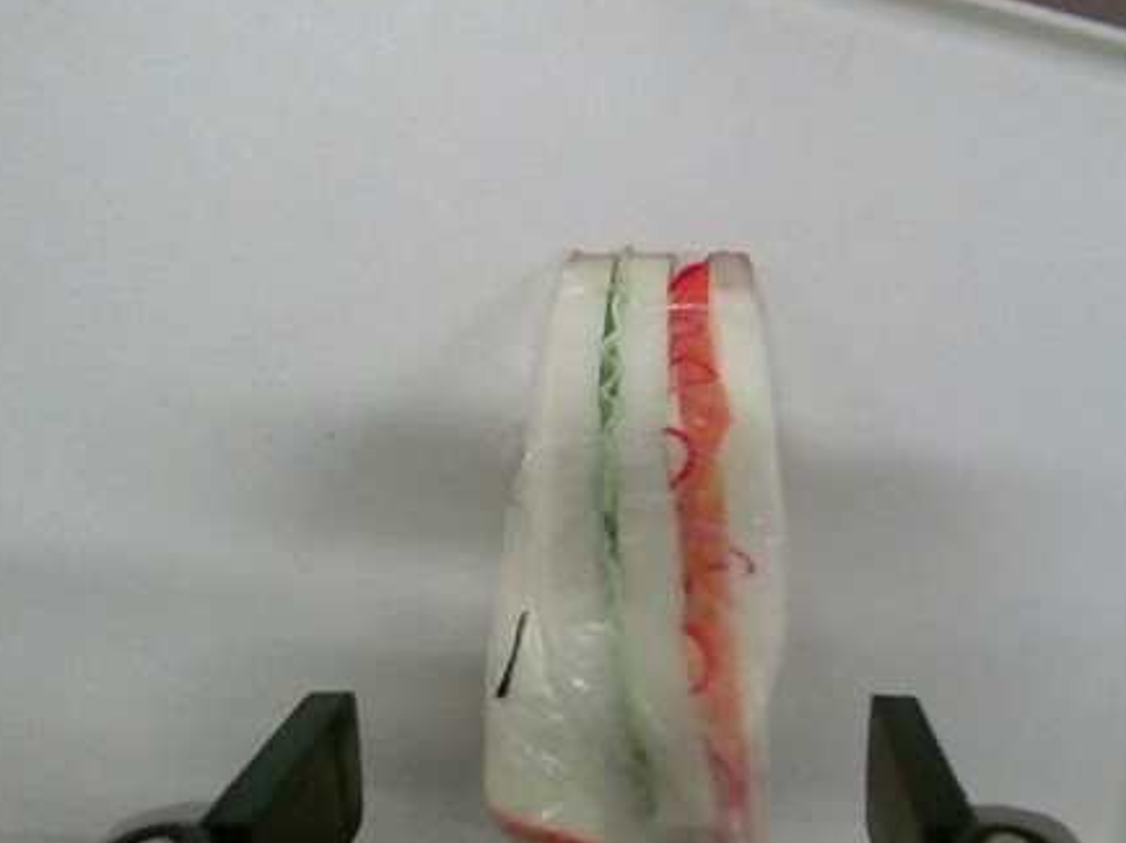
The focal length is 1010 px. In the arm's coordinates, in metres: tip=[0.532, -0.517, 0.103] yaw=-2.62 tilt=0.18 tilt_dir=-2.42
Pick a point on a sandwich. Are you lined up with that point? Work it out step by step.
Sandwich: pixel (644, 649)
Spot straight below the gripper: (599, 639)
Error right in the picture ≈ 0.008 m
Error up in the picture ≈ -0.001 m
Picture right, in the arm's axes = (cos(yaw), sin(yaw)) = (cos(-2.62), sin(-2.62)) = (-0.867, -0.498)
Picture up, in the arm's axes = (-sin(yaw), cos(yaw)) = (0.498, -0.867)
Move = error right × picture right + error up × picture up = 0.008 × (-0.867, -0.498) + (-0.001) × (0.498, -0.867) = (-0.007, -0.003) m
Goal = tip + move = (0.532, -0.517) + (-0.007, -0.003) = (0.525, -0.520) m
Distance to move = √((-0.007)² + (-0.003)²) = 0.008 m
Lined up (within 0.02 m)? 0.008 < 0.02, so yes
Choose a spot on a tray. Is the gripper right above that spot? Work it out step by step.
Tray: pixel (169, 284)
Spot straight below the gripper: (599, 639)
Error right in the picture ≈ -0.094 m
Error up in the picture ≈ 0.071 m
Picture right, in the arm's axes = (cos(yaw), sin(yaw)) = (cos(-2.62), sin(-2.62)) = (-0.867, -0.498)
Picture up, in the arm's axes = (-sin(yaw), cos(yaw)) = (0.498, -0.867)
Move = error right × picture right + error up × picture up = -0.094 × (-0.867, -0.498) + 0.071 × (0.498, -0.867) = (0.117, -0.015) m
Goal = tip + move = (0.532, -0.517) + (0.117, -0.015) = (0.649, -0.532) m
Distance to move = √(0.117² + (-0.015)²) = 0.118 m
Lined up (within 0.02 m)? 0.118 ≥ 0.02, so no
